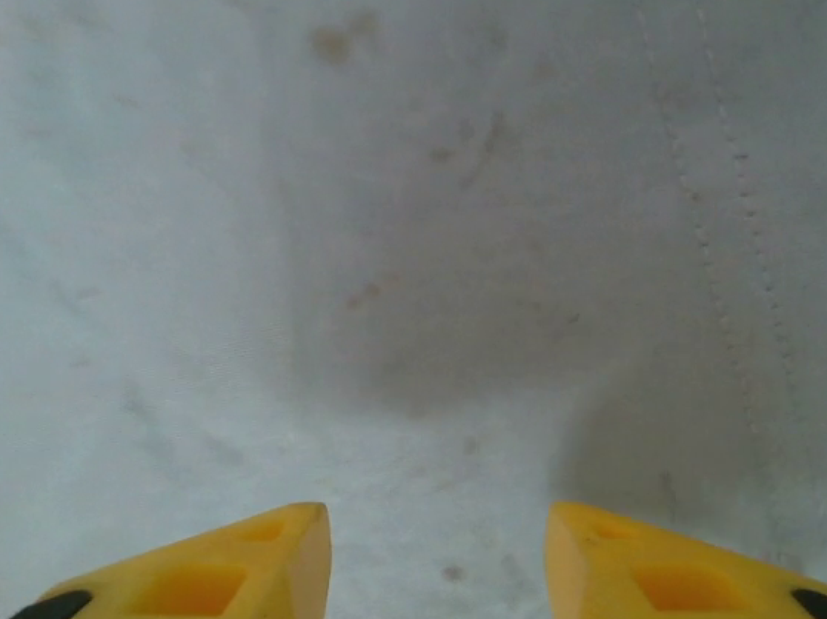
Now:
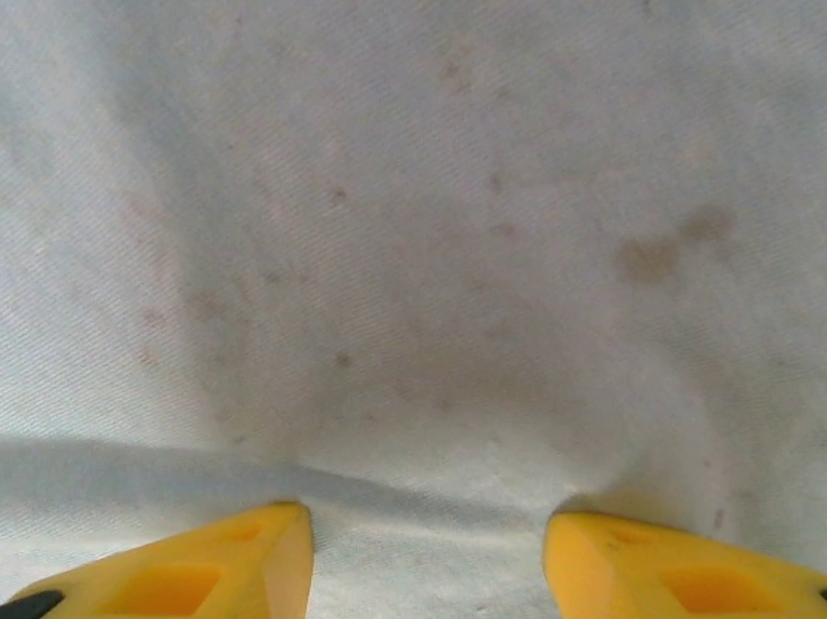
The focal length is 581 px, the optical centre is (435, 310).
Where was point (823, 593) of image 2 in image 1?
on the gripper
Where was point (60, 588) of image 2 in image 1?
on the gripper
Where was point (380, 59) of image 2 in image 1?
out of view
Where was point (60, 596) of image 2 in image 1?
on the gripper
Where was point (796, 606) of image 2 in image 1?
on the gripper
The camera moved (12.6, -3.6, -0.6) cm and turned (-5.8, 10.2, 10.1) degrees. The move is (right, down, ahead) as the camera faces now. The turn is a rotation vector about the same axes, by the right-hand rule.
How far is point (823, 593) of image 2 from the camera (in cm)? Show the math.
In image 1: it moves with the camera, so can't triangulate
Depth ~ 6.3 cm
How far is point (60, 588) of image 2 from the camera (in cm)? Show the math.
In image 1: it moves with the camera, so can't triangulate
Depth ~ 6.5 cm
